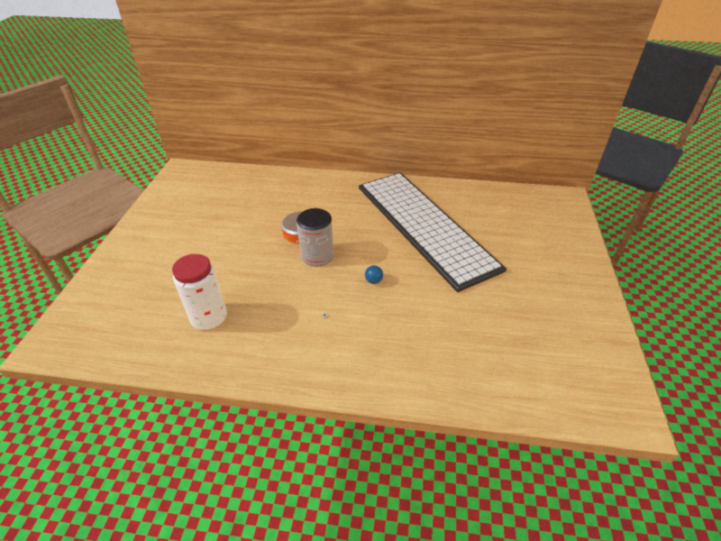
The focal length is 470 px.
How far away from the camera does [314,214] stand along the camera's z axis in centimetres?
100.3

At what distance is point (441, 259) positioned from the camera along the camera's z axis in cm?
103.6

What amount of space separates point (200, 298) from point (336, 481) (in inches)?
37.21

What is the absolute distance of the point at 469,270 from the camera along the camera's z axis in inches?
39.79

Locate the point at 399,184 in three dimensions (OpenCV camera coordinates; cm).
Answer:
(10.3, -22.6, 124.6)

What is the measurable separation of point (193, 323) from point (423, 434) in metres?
1.023

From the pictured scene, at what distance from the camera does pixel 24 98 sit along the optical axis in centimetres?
171.2

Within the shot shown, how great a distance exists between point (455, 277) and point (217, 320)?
0.489m

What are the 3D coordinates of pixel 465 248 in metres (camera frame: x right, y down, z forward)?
(0.235, -0.049, 1.061)

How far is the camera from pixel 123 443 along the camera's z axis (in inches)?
64.09

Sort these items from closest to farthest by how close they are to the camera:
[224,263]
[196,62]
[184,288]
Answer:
[184,288]
[224,263]
[196,62]

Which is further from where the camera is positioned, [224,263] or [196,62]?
[196,62]

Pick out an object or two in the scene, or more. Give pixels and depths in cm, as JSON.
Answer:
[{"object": "keyboard", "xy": [433, 232], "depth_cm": 110.3}, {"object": "can", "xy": [315, 236], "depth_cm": 98.3}, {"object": "ball", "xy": [374, 274], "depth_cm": 97.8}, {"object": "jar", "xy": [199, 291], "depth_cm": 84.4}]

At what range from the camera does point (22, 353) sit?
2.893 feet

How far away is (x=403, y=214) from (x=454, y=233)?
0.137 meters

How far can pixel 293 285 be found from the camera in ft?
3.298

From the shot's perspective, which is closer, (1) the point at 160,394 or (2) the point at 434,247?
(1) the point at 160,394

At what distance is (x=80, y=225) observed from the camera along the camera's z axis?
1753 mm
